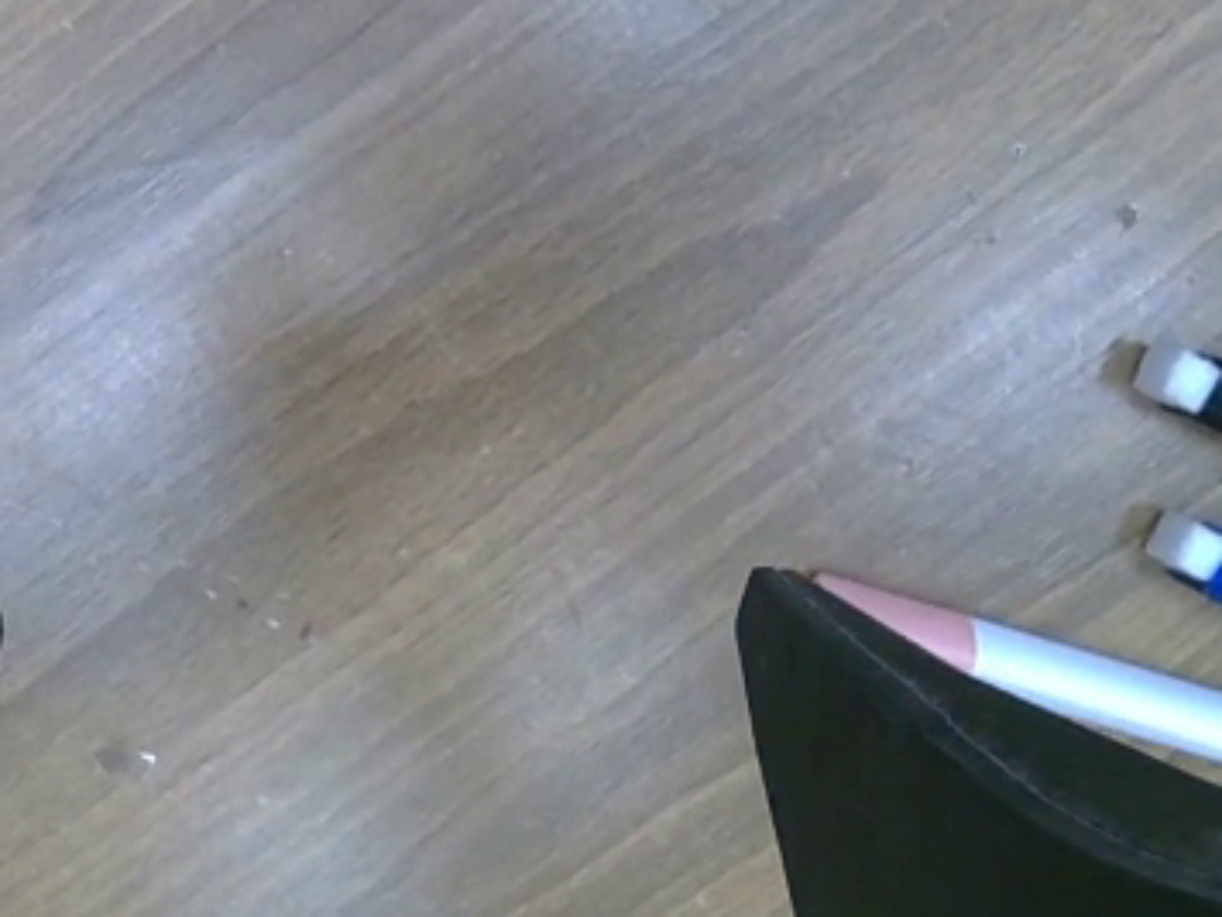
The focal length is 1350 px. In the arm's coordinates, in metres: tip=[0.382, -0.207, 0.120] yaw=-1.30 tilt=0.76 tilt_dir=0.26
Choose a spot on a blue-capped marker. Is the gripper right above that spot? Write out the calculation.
Blue-capped marker: pixel (1216, 561)
Where the gripper would land: (382, 471)
Offset right in the image: about 0.150 m
Offset up in the image: about -0.015 m
Image right, in the arm's axes = (cos(yaw), sin(yaw)) = (cos(-1.30), sin(-1.30)) = (0.267, -0.964)
Image up, in the arm's axes = (-sin(yaw), cos(yaw)) = (0.964, 0.267)
Move = offset right * image right + offset up * image up = 0.150 * (0.267, -0.964) + (-0.015) * (0.964, 0.267) = (0.026, -0.149) m
New position = tip + move = (0.382, -0.207) + (0.026, -0.149) = (0.408, -0.356) m
Length of the move = sqrt(0.026^2 + (-0.149)^2) = 0.151 m
Lined up (within 0.02 m)? 0.151 >= 0.02, so no
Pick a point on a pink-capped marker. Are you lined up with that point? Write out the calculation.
Pink-capped marker: pixel (1124, 698)
Where the gripper would land: (382, 471)
Offset right in the image: about 0.138 m
Offset up in the image: about -0.041 m
Image right, in the arm's axes = (cos(yaw), sin(yaw)) = (cos(-1.30), sin(-1.30)) = (0.267, -0.964)
Image up, in the arm's axes = (-sin(yaw), cos(yaw)) = (0.964, 0.267)
Move = offset right * image right + offset up * image up = 0.138 * (0.267, -0.964) + (-0.041) * (0.964, 0.267) = (-0.003, -0.144) m
New position = tip + move = (0.382, -0.207) + (-0.003, -0.144) = (0.379, -0.351) m
Length of the move = sqrt((-0.003)^2 + (-0.144)^2) = 0.144 m
Lined up (within 0.02 m)? 0.144 >= 0.02, so no
